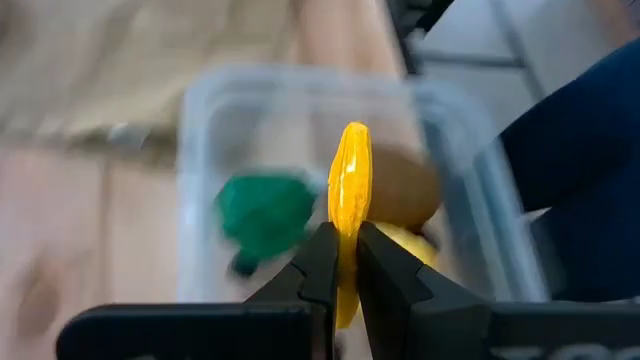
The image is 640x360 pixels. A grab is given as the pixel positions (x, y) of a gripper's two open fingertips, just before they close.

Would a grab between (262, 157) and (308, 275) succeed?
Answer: Yes

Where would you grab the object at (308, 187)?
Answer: [[267, 297], [272, 156]]

